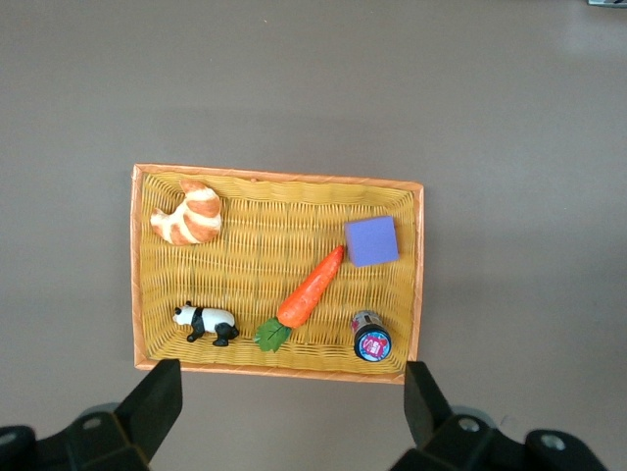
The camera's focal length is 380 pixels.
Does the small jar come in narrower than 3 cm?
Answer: No.
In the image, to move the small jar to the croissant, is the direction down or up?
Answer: Up.
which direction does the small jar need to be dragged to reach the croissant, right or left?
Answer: Left.
